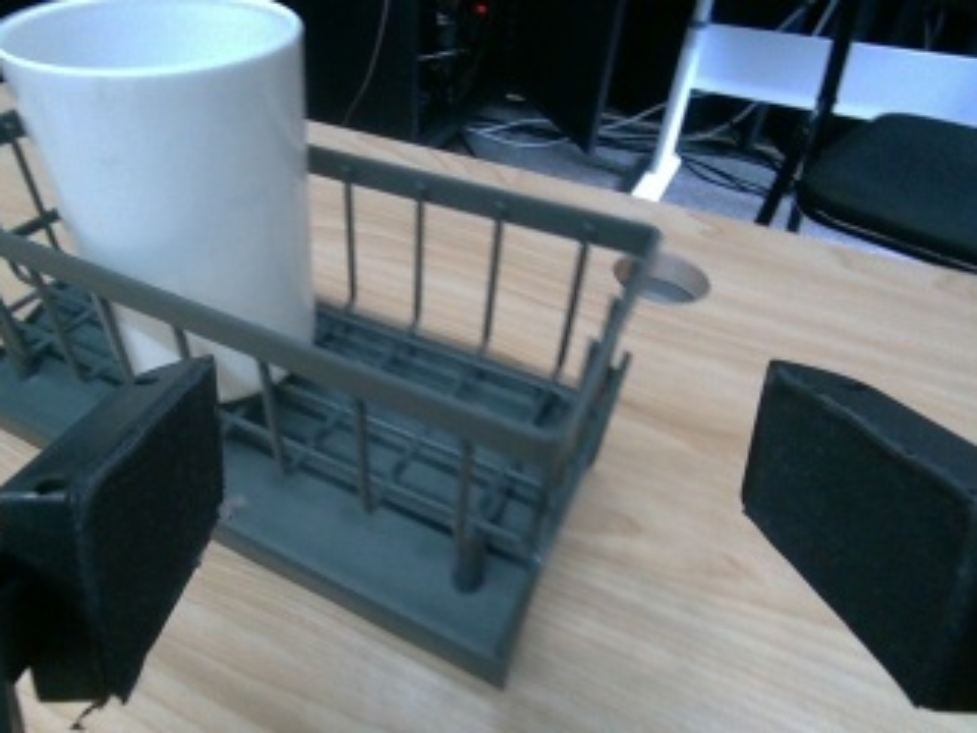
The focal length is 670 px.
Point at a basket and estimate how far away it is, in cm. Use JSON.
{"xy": [410, 450], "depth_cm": 21.7}
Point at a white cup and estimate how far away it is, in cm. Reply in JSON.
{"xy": [154, 83], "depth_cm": 13.8}
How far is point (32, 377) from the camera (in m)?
0.26
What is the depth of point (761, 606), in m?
0.21
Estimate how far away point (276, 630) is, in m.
0.20
